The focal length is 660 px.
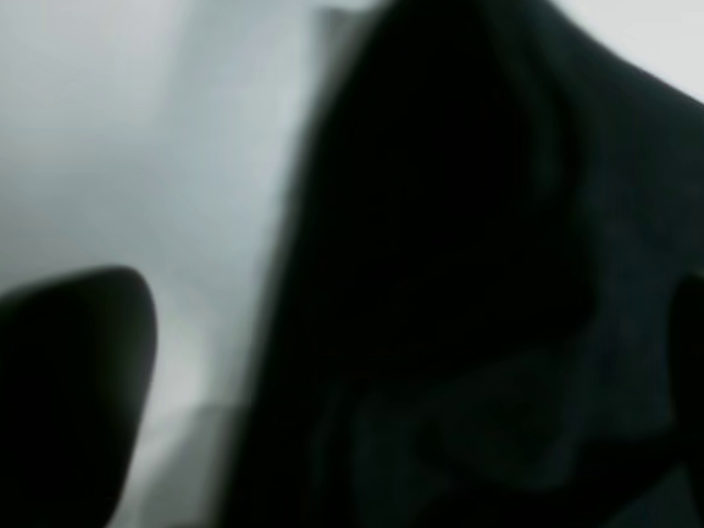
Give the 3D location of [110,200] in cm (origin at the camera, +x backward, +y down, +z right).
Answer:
(-11.7, -1.0, -4.0)

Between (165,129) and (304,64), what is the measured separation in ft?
0.092

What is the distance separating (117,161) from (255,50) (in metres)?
0.031

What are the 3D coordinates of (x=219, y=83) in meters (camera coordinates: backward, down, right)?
(-0.122, -0.031, -0.023)

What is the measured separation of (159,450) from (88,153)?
5.3 centimetres

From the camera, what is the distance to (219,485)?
11.9 cm

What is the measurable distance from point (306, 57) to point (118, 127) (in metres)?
0.036

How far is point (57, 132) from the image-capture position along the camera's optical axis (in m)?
0.114

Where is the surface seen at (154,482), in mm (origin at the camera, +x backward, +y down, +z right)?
(-123, 40, -36)

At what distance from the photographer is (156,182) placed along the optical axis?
0.120 metres

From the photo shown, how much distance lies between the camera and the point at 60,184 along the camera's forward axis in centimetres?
11.5

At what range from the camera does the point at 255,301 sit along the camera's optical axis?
0.126 meters

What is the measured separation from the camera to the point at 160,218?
12.0 centimetres

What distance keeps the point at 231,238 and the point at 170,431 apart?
37 mm

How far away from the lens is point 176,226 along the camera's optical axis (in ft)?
0.397

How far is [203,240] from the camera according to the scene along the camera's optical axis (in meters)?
0.123

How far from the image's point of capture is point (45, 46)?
0.113 m

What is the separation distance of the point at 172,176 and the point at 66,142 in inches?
0.66
